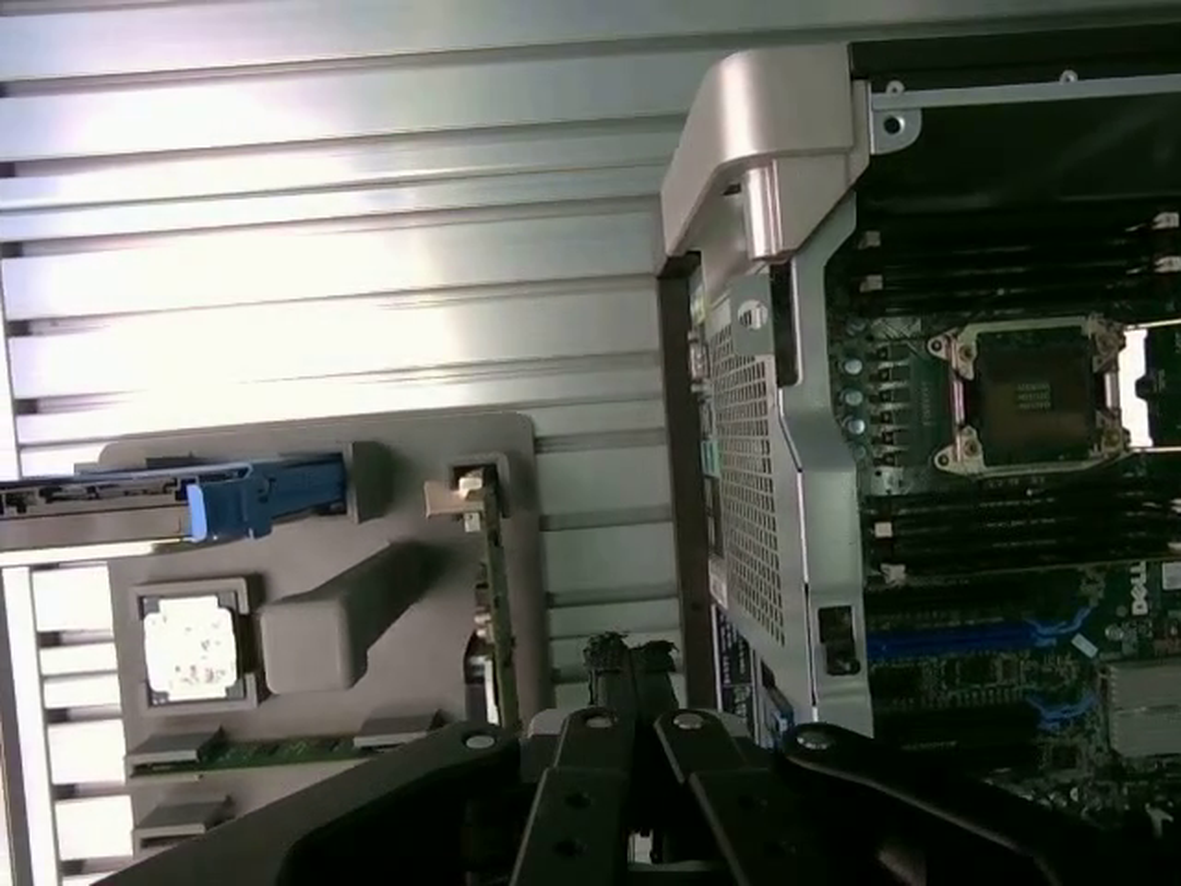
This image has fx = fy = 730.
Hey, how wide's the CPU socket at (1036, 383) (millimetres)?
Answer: 81 mm.
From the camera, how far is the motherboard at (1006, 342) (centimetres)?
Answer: 35.3 cm.
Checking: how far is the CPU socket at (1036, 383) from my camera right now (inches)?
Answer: 13.9 in.
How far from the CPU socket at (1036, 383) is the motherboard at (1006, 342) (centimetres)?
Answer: 2.5 cm.
